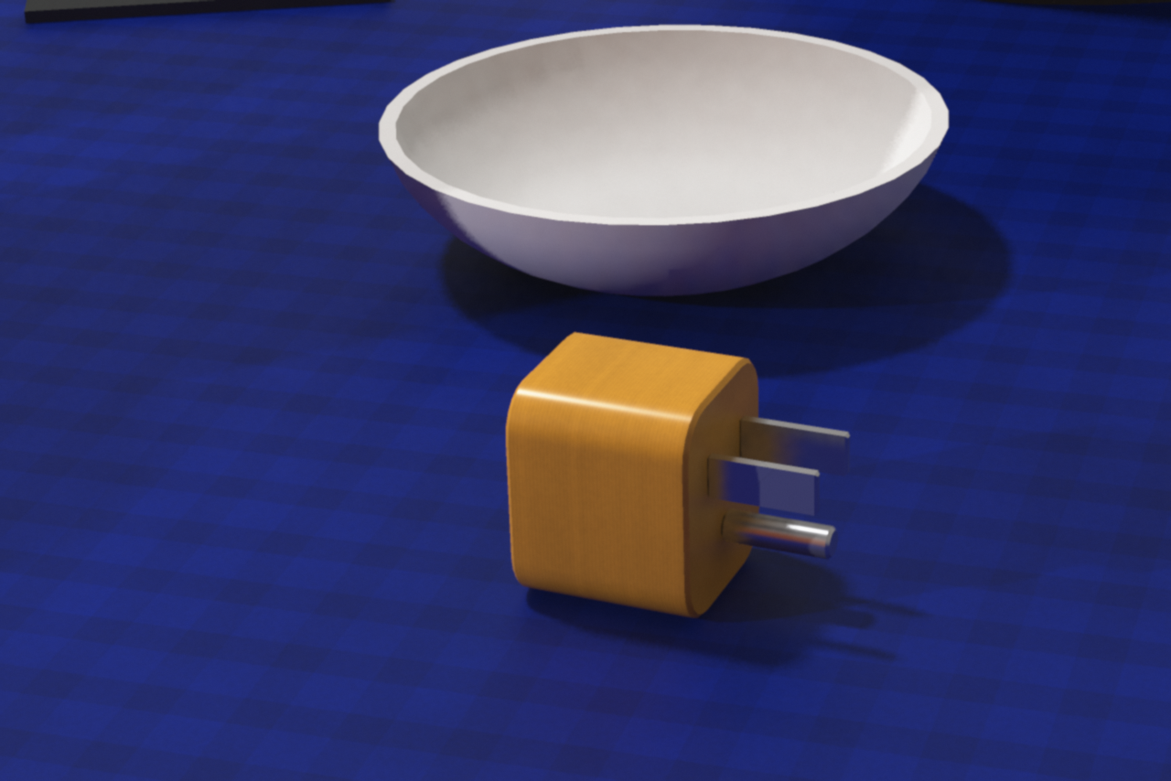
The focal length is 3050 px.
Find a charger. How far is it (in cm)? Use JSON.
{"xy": [655, 475], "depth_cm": 42.0}
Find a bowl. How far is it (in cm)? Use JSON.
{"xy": [664, 153], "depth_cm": 58.4}
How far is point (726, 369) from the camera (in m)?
0.430
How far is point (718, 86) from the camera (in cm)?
58.8
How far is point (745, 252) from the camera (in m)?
0.509
